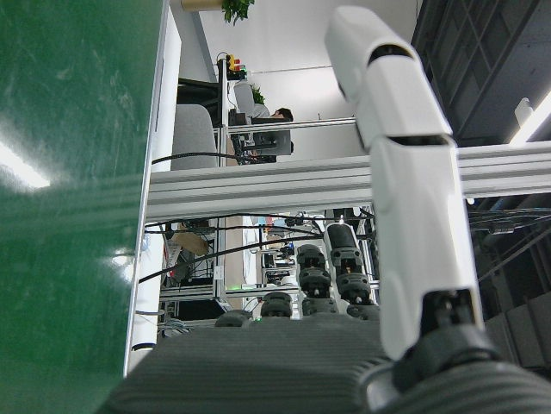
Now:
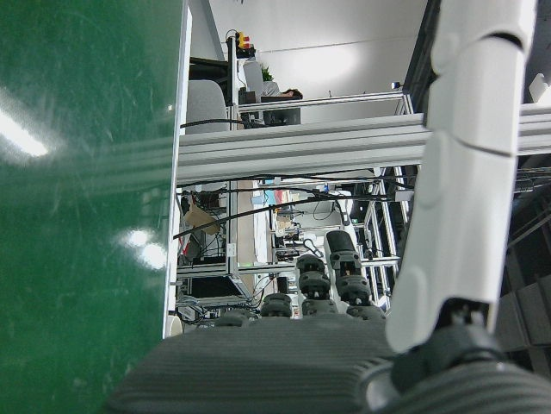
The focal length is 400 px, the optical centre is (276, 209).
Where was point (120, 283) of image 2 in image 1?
[65, 360]
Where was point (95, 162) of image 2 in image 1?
[37, 235]
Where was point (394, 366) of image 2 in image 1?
on the gripper
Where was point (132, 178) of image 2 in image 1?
[85, 240]
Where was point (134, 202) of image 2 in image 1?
[88, 266]
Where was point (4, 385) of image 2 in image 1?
out of view
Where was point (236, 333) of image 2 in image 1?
on the gripper
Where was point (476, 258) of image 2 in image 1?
moved
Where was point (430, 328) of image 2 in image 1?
on the gripper
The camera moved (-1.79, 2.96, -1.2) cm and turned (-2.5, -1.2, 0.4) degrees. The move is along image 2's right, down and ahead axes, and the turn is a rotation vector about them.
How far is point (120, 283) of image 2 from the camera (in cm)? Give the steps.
Same point in image 1: (65, 360)
Lens distortion: small
Corrected for the turn = (65, 360) rotated by (2.5, 1.2, -0.4) degrees = (80, 340)
Shift in y = 340 − 283 = 57 px
Pixels from centre = 340 − 209 = 131 px
Depth = (focal length × move down − pixels from centre × move ahead) ÷ shift = (400 × 2.96 − 131 × (-1.2)) ÷ 57 = (1184 − (-157.2)) ÷ 57 = 1341.2 ÷ 57 = 23.5 cm
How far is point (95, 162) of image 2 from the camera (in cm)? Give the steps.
Same point in image 1: (37, 235)
Lens distortion: small
Corrected for the turn = (37, 235) rotated by (2.5, 1.2, -0.4) degrees = (49, 219)
Shift in y = 219 − 162 = 57 px
Pixels from centre = 219 − 209 = 10 px
Depth = (focal length × move down − pixels from centre × move ahead) ÷ shift = (400 × 2.96 − 10 × (-1.2)) ÷ 57 = (1184 − (-12)) ÷ 57 = 1196 ÷ 57 = 21.0 cm
